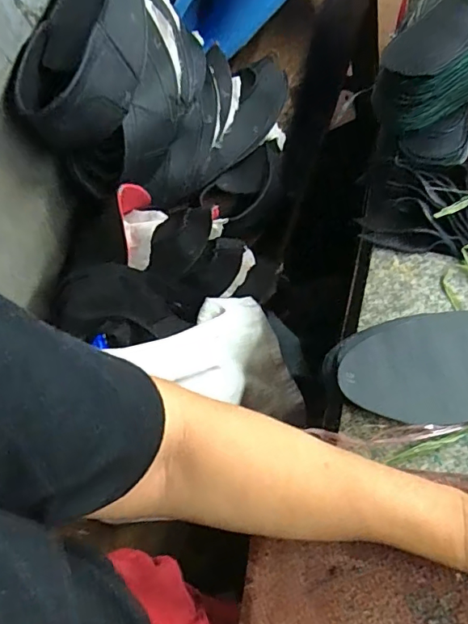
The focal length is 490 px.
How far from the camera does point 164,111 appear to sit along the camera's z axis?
0.711 metres

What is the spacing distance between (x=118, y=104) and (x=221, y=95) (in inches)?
9.55

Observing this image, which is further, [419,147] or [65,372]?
[419,147]

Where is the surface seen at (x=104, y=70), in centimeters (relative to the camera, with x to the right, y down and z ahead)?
(-15.5, -29.8, 64.7)

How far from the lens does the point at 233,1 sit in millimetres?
838

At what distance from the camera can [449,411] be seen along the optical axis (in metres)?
0.404

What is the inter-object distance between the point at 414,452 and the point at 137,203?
1.723 ft

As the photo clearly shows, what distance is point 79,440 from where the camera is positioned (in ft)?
0.767

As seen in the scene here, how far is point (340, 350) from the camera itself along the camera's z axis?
1.468 feet

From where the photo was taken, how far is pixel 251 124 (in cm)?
85.7

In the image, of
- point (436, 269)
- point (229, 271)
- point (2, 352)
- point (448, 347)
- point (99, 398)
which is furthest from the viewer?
point (229, 271)

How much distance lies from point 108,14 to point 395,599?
70.9 cm

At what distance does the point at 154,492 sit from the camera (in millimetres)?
302

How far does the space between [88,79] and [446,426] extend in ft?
1.870

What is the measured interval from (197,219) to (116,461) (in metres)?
0.485

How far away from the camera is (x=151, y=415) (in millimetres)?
274

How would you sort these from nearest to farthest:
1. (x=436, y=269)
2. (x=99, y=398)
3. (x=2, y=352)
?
(x=2, y=352), (x=99, y=398), (x=436, y=269)

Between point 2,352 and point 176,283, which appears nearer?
point 2,352

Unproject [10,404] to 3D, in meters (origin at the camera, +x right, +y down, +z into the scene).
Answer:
(-0.085, 0.036, 0.202)

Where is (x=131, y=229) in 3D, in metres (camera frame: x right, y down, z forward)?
(-0.138, -0.114, 0.716)

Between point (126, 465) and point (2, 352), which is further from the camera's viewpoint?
point (126, 465)

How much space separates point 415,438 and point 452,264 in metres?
0.192

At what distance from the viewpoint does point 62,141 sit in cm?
68.9
